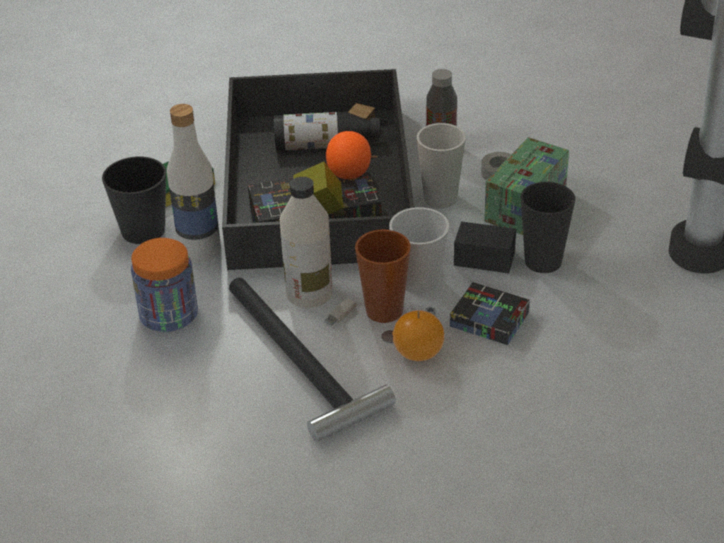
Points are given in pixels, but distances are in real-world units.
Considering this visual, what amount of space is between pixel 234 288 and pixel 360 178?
0.892ft

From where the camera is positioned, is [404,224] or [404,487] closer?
[404,487]

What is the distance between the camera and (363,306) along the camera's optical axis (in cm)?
181.0

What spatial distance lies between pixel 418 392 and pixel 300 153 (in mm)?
541

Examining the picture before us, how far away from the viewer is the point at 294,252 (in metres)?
1.755

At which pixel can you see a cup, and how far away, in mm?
(423, 246), 1761 mm

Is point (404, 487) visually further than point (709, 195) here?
No

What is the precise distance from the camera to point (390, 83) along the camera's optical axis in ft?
7.007

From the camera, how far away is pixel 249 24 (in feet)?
7.860

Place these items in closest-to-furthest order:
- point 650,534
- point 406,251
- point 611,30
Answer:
point 650,534 → point 406,251 → point 611,30

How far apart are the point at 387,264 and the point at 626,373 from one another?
327 millimetres

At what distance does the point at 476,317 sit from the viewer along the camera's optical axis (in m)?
1.751

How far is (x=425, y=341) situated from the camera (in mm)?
1688

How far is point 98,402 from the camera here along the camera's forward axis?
168.6 centimetres

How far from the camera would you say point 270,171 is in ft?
6.719

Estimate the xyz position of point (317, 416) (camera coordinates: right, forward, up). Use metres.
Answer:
(-0.053, 1.623, -0.173)

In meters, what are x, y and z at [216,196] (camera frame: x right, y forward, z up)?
(-0.214, 2.009, 0.111)

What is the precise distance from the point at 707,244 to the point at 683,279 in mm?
57
